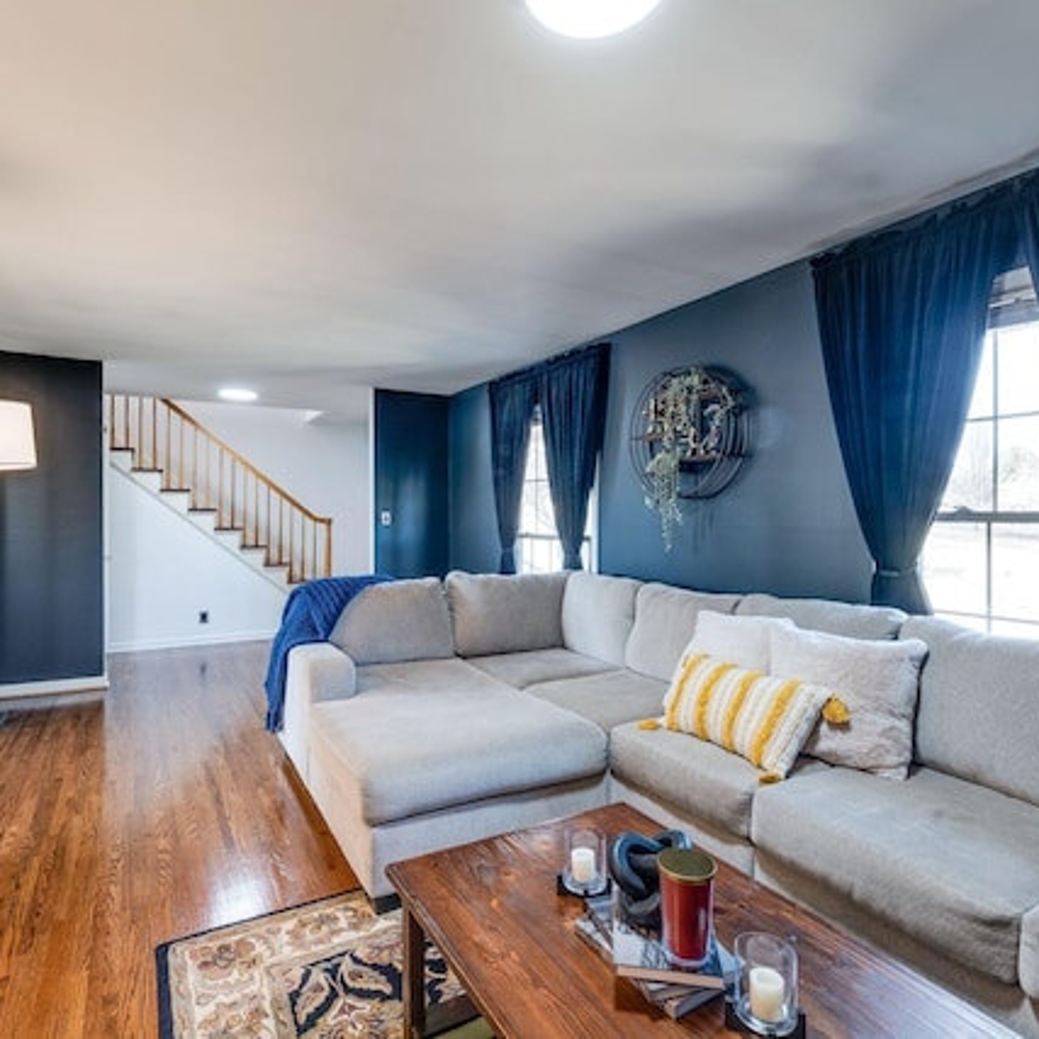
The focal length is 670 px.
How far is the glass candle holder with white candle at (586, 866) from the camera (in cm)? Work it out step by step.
Edge pixels: (583, 827), (583, 897)
True size: about 15.2 cm
Apparent size = 897 - 827 = 70 px
Distance = focal length * true size / apparent size = 670 * 15.2 / 70 = 145.5 cm
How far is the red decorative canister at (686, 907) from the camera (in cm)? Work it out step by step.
Edge pixels: (686, 847), (686, 968)
True size: about 21.7 cm
Apparent size = 968 - 847 = 121 px
Distance = focal length * true size / apparent size = 670 * 21.7 / 121 = 120.2 cm
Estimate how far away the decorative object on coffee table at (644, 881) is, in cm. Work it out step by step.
Edge pixels: (650, 835), (650, 931)
True size: about 18.7 cm
Apparent size = 931 - 835 = 96 px
Distance = focal length * true size / apparent size = 670 * 18.7 / 96 = 130.5 cm
